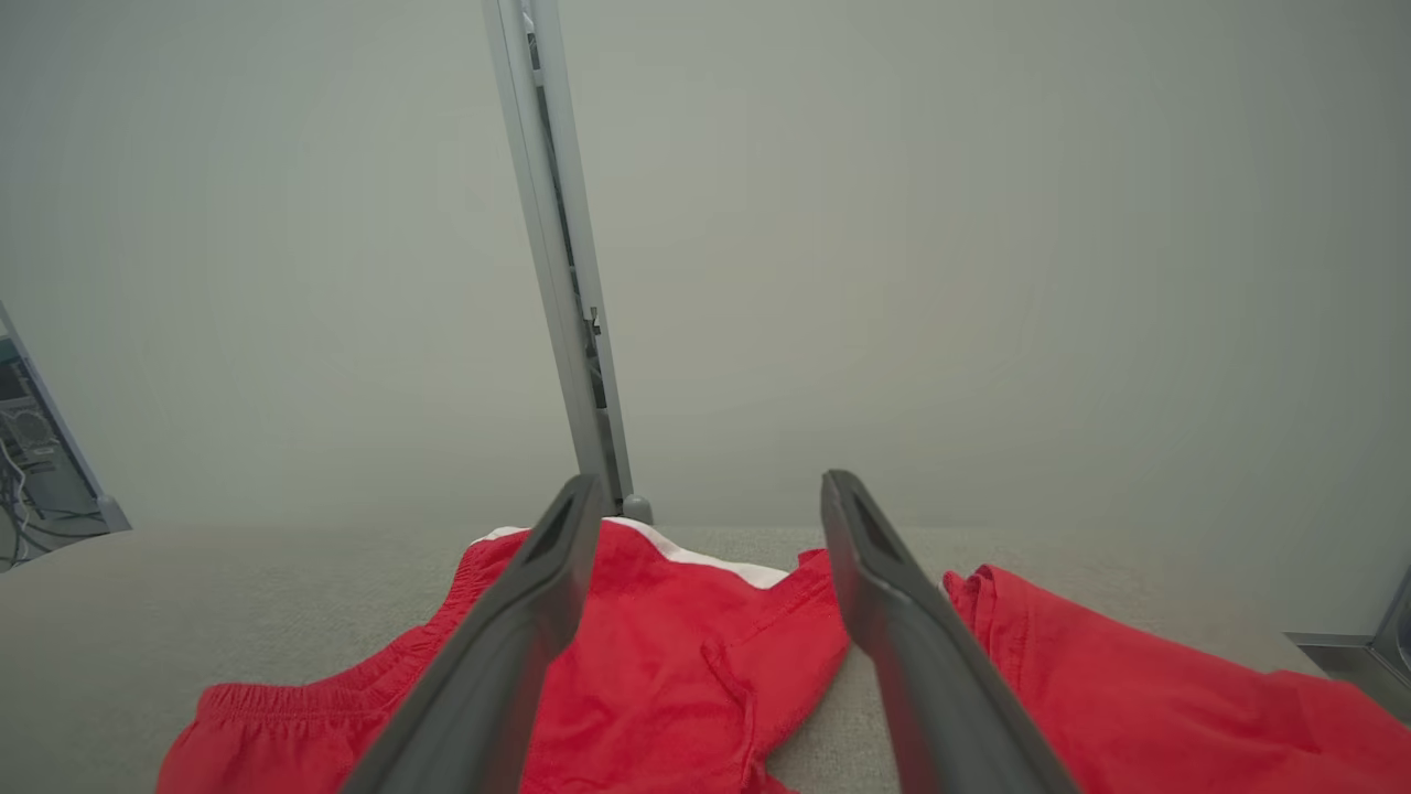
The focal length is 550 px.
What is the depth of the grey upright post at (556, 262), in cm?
63.9
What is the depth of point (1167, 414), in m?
0.558
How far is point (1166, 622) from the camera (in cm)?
29.9
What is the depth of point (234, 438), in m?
0.815
